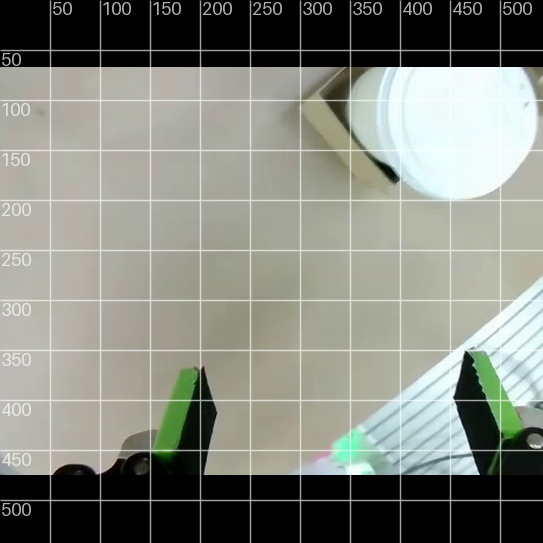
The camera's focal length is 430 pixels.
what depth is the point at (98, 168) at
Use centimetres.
34.1 cm

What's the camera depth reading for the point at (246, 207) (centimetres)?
36.3 cm

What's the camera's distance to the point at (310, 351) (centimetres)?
40.4 cm

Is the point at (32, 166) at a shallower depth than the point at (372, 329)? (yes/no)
yes

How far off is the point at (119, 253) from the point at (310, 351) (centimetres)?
19.8 cm

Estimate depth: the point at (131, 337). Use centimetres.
38.3 cm

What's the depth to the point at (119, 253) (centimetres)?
36.2 cm

